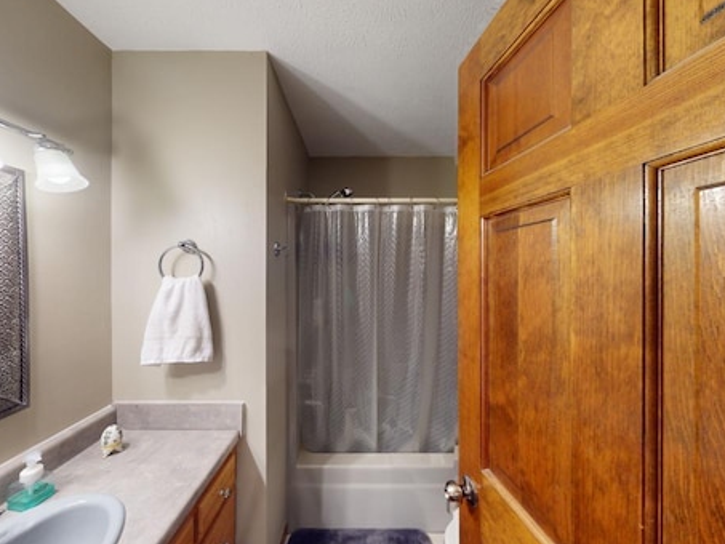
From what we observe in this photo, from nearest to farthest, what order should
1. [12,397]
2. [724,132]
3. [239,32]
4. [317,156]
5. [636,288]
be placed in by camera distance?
[724,132], [636,288], [12,397], [239,32], [317,156]

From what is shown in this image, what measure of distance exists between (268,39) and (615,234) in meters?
1.44

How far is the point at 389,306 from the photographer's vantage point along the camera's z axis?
212 centimetres

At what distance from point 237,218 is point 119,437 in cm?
91

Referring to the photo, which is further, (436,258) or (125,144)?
(436,258)

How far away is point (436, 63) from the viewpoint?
1552 millimetres

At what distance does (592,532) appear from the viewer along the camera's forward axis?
0.52m

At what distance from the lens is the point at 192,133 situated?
1.42 m

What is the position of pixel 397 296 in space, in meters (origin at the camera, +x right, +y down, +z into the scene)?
(0.21, 0.15, 2.12)

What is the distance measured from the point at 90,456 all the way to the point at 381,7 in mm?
1876

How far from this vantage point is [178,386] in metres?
1.42

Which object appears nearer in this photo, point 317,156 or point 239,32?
point 239,32

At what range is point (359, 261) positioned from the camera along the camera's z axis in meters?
2.09

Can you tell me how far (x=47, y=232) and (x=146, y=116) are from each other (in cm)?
62

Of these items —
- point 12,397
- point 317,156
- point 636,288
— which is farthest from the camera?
point 317,156

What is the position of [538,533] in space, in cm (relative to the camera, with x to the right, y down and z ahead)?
(31, 46, 62)

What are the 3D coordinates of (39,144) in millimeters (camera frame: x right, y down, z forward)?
(-985, -387, 1026)

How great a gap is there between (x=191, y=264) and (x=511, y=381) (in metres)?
1.27

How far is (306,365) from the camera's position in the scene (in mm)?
2120

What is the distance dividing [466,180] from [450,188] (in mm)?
1943

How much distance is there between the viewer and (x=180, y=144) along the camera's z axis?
1.42 m

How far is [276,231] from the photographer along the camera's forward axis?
1628 millimetres

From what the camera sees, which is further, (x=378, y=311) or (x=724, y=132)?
(x=378, y=311)
